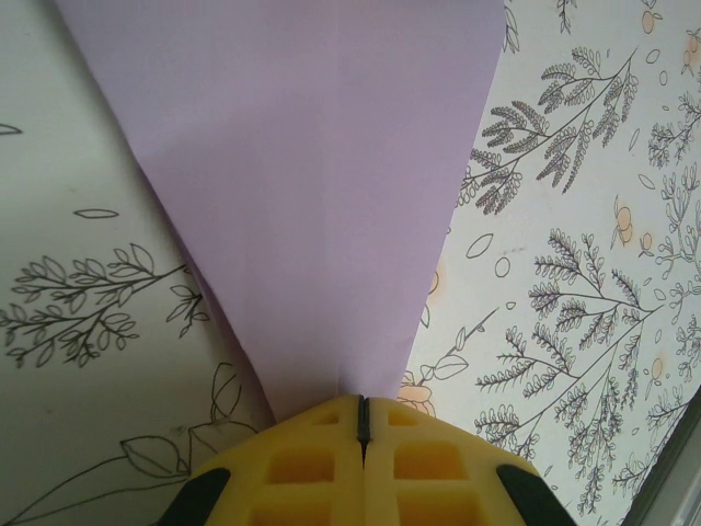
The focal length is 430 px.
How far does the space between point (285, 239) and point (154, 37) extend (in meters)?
0.040

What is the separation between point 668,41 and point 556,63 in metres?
0.077

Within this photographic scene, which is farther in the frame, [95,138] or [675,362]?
[675,362]

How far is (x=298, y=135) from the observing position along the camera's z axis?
82mm

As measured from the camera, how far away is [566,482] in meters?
0.145

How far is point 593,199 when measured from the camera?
0.472ft

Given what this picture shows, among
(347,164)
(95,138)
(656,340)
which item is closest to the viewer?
(95,138)

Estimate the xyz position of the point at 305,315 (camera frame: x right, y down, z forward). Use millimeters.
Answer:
(-10, 10, 85)

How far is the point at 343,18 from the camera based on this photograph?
0.087 m

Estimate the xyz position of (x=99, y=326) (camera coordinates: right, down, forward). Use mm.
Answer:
(-41, 10, 68)

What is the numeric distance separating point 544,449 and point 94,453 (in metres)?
0.128

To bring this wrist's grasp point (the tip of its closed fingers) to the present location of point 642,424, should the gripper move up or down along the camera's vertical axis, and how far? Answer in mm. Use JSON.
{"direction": "down", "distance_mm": 31}

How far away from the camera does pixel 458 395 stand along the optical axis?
114mm

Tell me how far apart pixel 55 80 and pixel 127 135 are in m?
0.012

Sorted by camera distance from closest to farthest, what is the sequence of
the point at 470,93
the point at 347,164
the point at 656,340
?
1. the point at 347,164
2. the point at 470,93
3. the point at 656,340

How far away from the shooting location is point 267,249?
80mm

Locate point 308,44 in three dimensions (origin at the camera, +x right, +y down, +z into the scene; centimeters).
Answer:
(-0.9, -4.2, 8.2)

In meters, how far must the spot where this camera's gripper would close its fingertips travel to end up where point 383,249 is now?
0.038

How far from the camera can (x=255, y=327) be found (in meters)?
0.081

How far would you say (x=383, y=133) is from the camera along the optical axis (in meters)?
0.093

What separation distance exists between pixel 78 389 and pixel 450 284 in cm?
8.2

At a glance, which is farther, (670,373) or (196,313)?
(670,373)

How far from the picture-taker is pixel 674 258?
180 millimetres

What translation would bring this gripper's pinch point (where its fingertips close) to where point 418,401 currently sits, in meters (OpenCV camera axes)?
(0.014, 0.000, 0.013)

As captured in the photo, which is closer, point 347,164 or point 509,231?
point 347,164

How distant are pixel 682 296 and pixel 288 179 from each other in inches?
7.59

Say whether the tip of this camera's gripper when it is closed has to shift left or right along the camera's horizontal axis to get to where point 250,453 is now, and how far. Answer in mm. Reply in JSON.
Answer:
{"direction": "left", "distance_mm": 19}
